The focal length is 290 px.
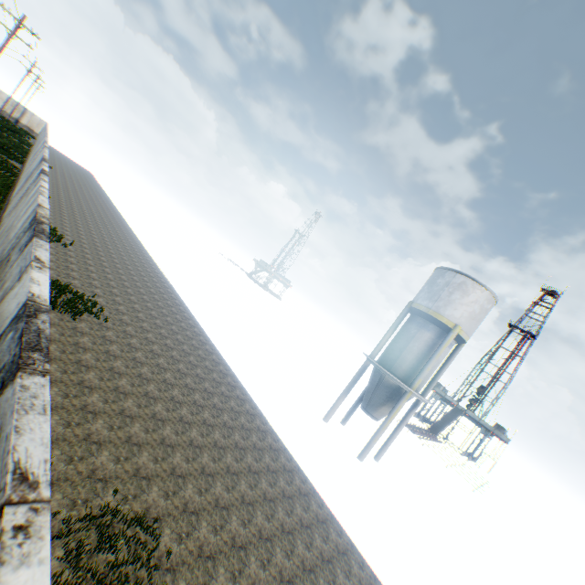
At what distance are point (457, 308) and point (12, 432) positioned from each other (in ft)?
63.6

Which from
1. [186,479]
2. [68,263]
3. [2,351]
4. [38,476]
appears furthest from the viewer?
[68,263]

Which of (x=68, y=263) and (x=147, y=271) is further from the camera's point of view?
(x=147, y=271)

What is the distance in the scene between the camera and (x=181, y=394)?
1107 cm

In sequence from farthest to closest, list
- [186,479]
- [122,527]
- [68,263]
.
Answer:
[68,263], [186,479], [122,527]

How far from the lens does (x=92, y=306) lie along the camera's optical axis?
1222 cm

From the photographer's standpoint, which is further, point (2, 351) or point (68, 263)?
point (68, 263)

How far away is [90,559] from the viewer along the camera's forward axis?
16.1 ft

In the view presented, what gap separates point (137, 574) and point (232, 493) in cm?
341

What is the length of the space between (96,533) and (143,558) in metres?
0.98

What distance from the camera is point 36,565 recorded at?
1.43 m

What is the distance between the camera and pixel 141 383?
1005cm

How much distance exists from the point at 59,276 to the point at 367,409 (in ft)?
60.0

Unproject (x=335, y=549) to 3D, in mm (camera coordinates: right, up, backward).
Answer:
(1310, -7931, -9016)

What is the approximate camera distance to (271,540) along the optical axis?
7.72 m

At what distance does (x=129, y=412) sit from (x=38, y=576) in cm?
817

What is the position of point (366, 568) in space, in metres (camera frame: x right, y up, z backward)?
(2.35, -8.69, -9.23)

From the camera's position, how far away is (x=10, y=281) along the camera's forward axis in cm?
449

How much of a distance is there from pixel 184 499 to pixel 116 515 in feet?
6.06

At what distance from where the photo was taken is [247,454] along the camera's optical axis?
34.1 feet

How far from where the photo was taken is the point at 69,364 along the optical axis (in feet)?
28.3

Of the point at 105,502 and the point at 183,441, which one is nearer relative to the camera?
the point at 105,502

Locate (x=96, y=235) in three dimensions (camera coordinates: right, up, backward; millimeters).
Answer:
(-15491, 4514, -23109)
